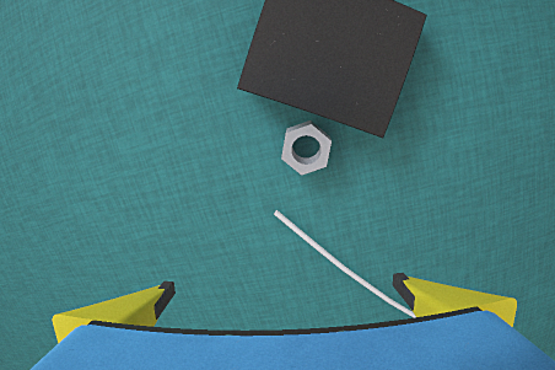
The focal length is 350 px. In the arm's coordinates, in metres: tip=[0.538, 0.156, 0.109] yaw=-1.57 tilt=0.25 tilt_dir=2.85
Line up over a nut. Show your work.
Nut: at (308, 161)
Spot straight below the gripper: (291, 198)
Error right in the picture: about 0.013 m
Error up in the picture: about 0.033 m
Picture right, in the arm's axes = (cos(yaw), sin(yaw)) = (cos(-1.57), sin(-1.57)) = (0.001, -1.000)
Picture up, in the arm's axes = (-sin(yaw), cos(yaw)) = (1.000, 0.001)
Move = error right * picture right + error up * picture up = 0.013 * (0.001, -1.000) + 0.033 * (1.000, 0.001) = (0.033, -0.013) m
Target = tip + move = (0.538, 0.156) + (0.033, -0.013) = (0.571, 0.143) m
Length of the move = sqrt(0.033^2 + (-0.013)^2) = 0.035 m
Lined up before the move (within 0.02 m)? 0.035 >= 0.02, so no
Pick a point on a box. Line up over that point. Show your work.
Box: at (332, 48)
Spot straight below the gripper: (291, 198)
Error right in the picture: about 0.029 m
Error up in the picture: about 0.112 m
Picture right, in the arm's axes = (cos(yaw), sin(yaw)) = (cos(-1.57), sin(-1.57)) = (0.001, -1.000)
Picture up, in the arm's axes = (-sin(yaw), cos(yaw)) = (1.000, 0.001)
Move = error right * picture right + error up * picture up = 0.029 * (0.001, -1.000) + 0.112 * (1.000, 0.001) = (0.112, -0.029) m
Target = tip + move = (0.538, 0.156) + (0.112, -0.029) = (0.650, 0.127) m
Length of the move = sqrt(0.112^2 + (-0.029)^2) = 0.116 m
Lined up before the move (within 0.02 m)? 0.116 >= 0.02, so no
